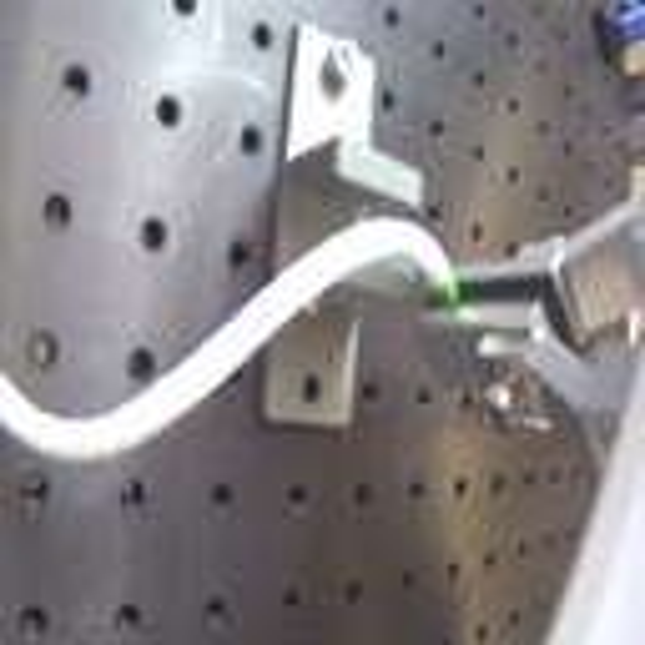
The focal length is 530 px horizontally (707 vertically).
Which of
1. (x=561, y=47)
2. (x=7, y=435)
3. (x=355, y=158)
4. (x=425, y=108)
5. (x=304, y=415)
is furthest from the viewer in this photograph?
(x=561, y=47)

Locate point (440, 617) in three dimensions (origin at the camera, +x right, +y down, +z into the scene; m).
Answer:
(0.045, 0.086, 0.194)

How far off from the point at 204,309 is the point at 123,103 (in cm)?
4.6

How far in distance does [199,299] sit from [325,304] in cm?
3.8

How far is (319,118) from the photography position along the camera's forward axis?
15.4cm

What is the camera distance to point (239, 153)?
142mm

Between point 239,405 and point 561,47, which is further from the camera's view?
point 561,47

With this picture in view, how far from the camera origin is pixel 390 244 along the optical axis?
0.390ft

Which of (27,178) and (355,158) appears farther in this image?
(355,158)

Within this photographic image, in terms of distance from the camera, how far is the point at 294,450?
0.504 ft

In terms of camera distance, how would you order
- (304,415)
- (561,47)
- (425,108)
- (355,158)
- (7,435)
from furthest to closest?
(561,47), (425,108), (304,415), (355,158), (7,435)

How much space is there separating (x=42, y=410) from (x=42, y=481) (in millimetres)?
17

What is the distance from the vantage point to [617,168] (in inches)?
11.66

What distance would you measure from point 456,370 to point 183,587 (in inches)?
3.29

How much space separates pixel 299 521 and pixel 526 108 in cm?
17.5

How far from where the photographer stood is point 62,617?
0.369 feet

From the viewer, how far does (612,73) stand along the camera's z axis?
298 mm

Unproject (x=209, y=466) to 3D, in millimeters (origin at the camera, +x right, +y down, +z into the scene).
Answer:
(-31, 28, 137)

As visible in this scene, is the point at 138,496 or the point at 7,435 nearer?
the point at 7,435

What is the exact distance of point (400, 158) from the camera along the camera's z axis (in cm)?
17.9

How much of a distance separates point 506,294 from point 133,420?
0.089 metres

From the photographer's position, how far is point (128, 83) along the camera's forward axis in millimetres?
123

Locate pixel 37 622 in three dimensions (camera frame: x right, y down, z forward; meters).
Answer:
(-0.075, 0.057, 0.115)
